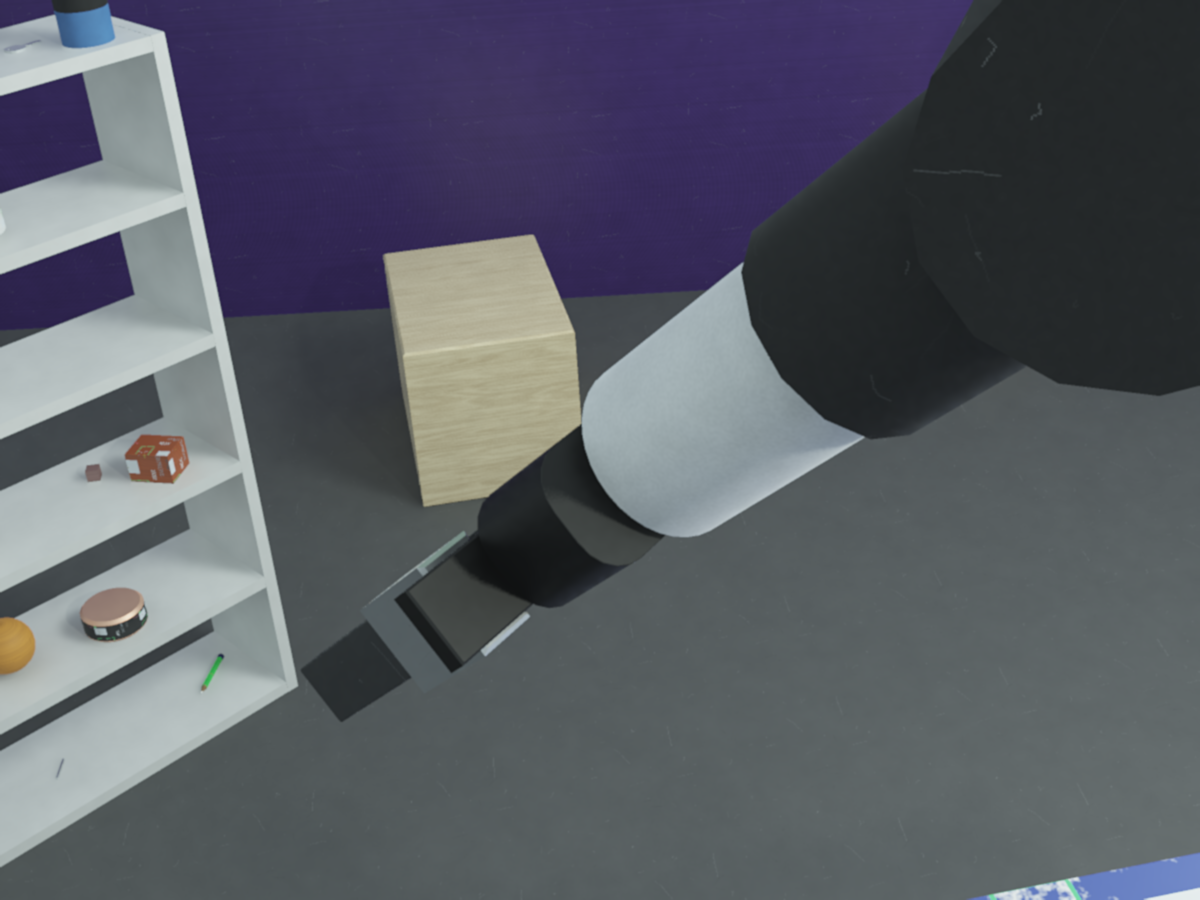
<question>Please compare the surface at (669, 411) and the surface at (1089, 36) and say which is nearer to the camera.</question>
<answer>The surface at (1089, 36) is closest.</answer>
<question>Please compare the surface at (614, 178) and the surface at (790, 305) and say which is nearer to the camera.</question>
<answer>The surface at (790, 305) is closest.</answer>
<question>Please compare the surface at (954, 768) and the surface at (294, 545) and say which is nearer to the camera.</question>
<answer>The surface at (954, 768) is closest.</answer>
